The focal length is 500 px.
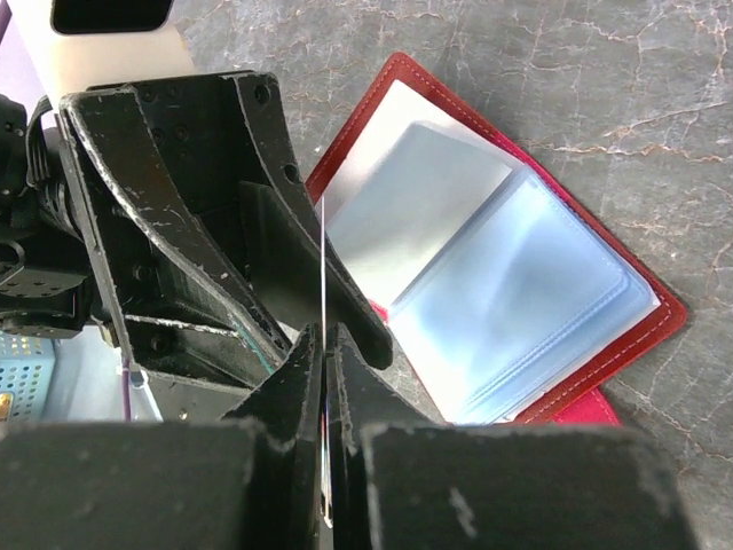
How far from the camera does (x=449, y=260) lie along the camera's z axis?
23.5 cm

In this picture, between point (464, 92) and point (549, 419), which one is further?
point (464, 92)

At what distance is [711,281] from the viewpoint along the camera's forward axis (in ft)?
0.540

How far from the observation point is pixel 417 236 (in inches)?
9.66

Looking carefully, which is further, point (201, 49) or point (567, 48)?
point (201, 49)

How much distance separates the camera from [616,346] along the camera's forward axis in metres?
0.180

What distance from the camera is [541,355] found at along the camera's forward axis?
0.199 meters

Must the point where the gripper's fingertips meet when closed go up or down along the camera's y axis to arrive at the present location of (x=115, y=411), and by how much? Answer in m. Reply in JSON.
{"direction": "down", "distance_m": 0.134}

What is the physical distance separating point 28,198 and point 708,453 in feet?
0.950

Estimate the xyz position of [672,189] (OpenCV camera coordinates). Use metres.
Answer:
(0.103, -0.029, 0.174)

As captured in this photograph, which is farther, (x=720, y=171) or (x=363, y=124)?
(x=363, y=124)

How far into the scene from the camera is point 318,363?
109 mm

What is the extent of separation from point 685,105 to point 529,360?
0.342 feet

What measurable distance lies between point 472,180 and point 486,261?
0.121 feet

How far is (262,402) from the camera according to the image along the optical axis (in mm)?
86

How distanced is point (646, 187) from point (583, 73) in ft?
0.172

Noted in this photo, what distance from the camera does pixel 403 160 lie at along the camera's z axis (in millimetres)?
246

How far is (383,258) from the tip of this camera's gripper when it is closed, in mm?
115

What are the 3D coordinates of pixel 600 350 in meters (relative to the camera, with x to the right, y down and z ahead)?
(0.084, 0.027, 0.185)

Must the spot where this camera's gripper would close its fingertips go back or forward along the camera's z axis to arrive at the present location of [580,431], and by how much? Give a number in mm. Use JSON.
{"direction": "back", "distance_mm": 114}

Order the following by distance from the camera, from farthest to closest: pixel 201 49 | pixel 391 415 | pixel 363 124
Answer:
pixel 201 49 > pixel 363 124 > pixel 391 415

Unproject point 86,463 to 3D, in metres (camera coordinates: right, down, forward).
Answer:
(-0.019, 0.012, 0.031)

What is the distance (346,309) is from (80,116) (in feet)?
0.344

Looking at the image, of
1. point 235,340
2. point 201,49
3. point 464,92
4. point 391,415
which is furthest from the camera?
point 201,49

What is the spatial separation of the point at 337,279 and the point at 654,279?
4.25 inches

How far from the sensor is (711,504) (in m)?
0.160

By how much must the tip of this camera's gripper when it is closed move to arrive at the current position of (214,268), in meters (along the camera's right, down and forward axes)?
(-0.035, -0.019, 0.003)
